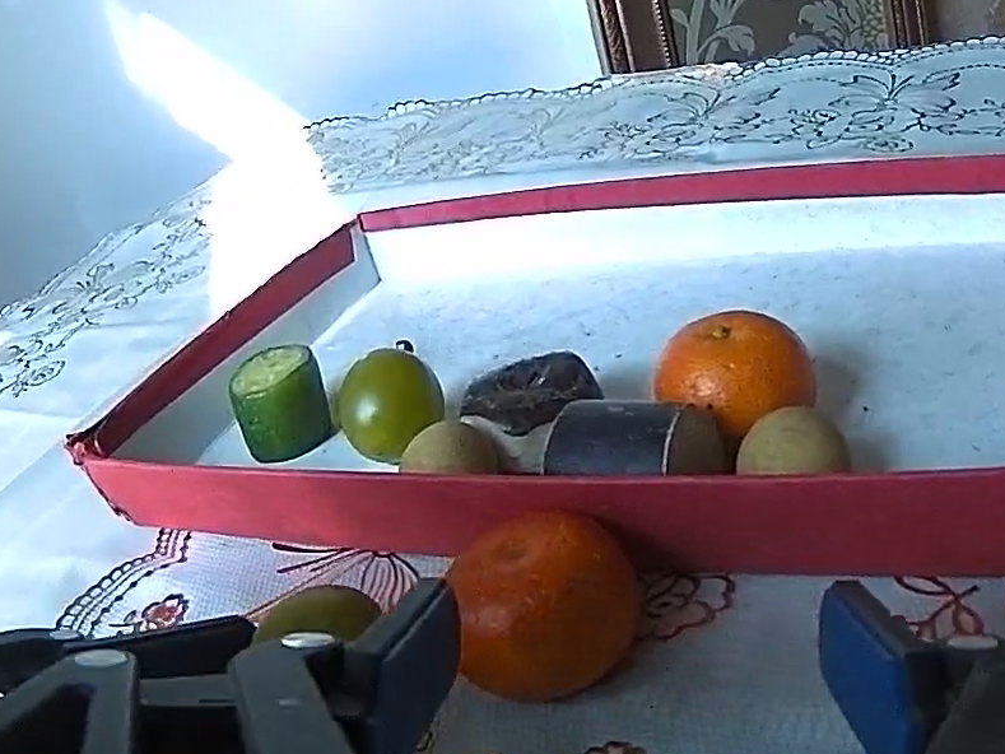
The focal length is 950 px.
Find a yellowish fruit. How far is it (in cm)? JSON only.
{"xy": [790, 441], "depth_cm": 21.7}
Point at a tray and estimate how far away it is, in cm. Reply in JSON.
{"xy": [917, 274], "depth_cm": 32.9}
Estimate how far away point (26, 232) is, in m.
0.86
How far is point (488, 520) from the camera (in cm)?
22.5
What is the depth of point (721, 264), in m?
0.37
